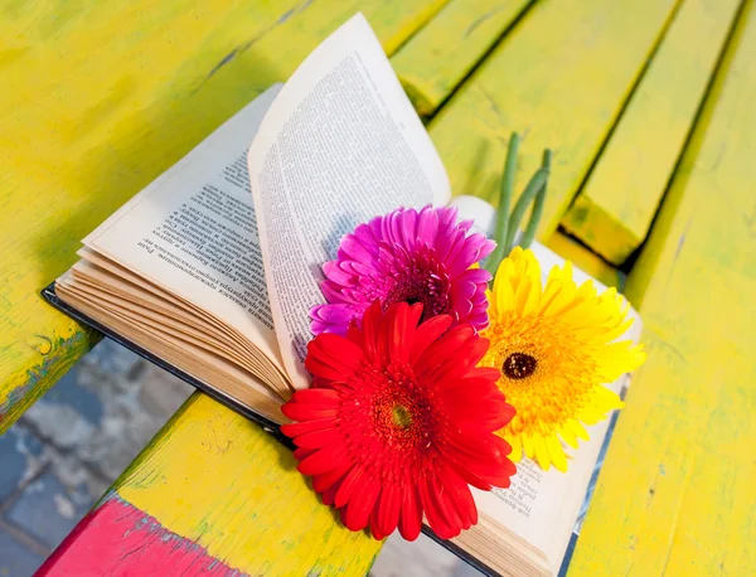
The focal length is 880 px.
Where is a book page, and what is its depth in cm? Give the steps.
Position in the image: (334, 170)
Endpoints: (291, 379), (369, 27)
Span in the image = √((369 − 291)² + (379 − 27)²) = 361 px
Physical span ≈ 17.4 cm
Depth = focal length × physical span / span in the image = 880 × 17.4 / 361 = 42.4 cm
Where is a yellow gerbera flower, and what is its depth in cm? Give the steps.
Position in the image: (556, 355)
Endpoints: (531, 252), (563, 469)
Span in the image = √((563 − 531)² + (469 − 252)²) = 219 px
Physical span ≈ 9.9 cm
Depth = focal length × physical span / span in the image = 880 × 9.9 / 219 = 39.8 cm
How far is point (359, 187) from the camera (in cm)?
44.2
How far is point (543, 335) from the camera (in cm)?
40.1
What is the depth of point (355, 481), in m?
0.372
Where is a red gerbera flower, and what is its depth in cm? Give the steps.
Position in the image: (401, 423)
Endpoints: (368, 310), (441, 537)
Span in the image = √((441 − 368)² + (537 − 310)²) = 238 px
Physical span ≈ 9.9 cm
Depth = focal length × physical span / span in the image = 880 × 9.9 / 238 = 36.6 cm
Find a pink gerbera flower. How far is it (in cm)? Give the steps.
Position in the image: (407, 270)
Endpoints: (320, 286), (493, 248)
Span in the image = √((493 − 320)² + (286 − 248)²) = 177 px
Physical span ≈ 7.9 cm
Depth = focal length × physical span / span in the image = 880 × 7.9 / 177 = 39.3 cm
